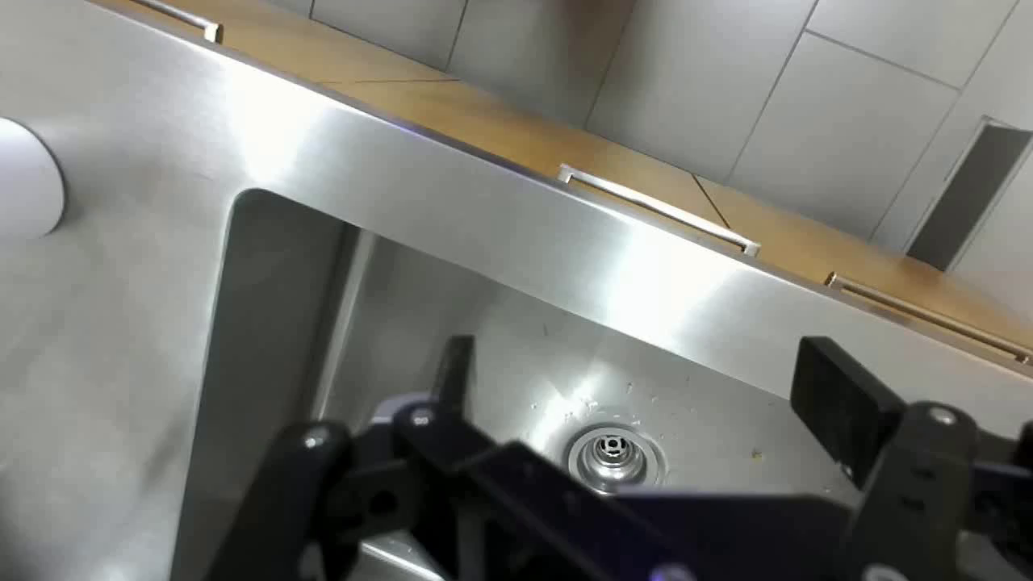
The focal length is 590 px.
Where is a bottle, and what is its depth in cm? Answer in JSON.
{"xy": [24, 181], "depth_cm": 41.8}
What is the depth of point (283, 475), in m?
0.097
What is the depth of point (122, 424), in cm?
50.9
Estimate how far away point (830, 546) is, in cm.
8.4
